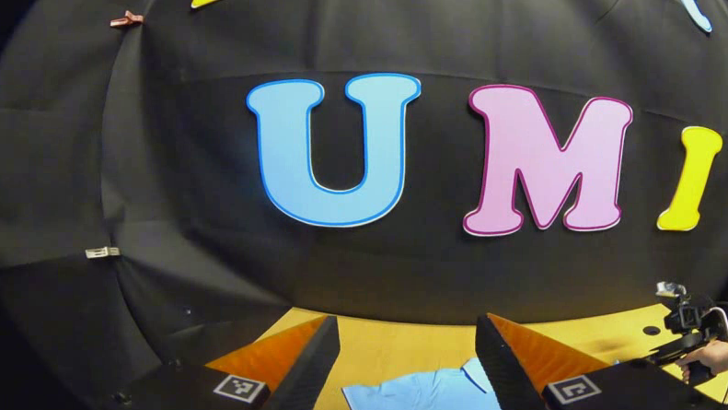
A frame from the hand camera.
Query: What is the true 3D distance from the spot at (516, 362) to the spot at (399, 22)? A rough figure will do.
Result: 22 inches
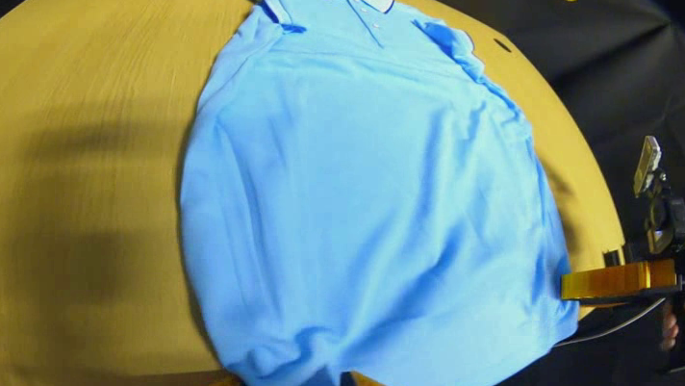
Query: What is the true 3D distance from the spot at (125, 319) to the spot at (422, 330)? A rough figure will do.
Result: 6 inches
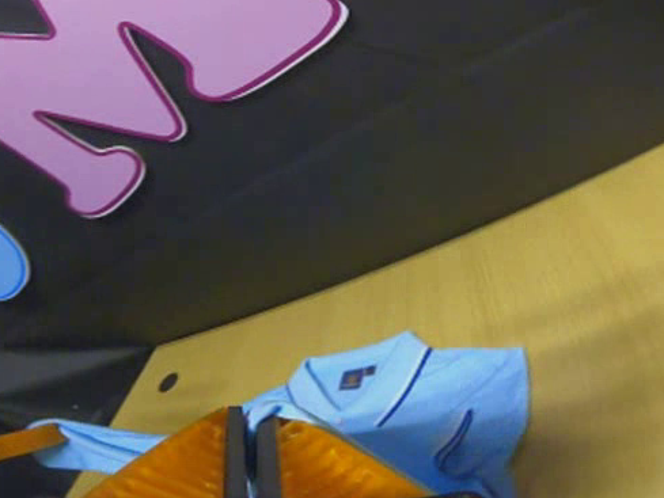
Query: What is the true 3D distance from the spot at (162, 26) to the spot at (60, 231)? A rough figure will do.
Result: 13 inches
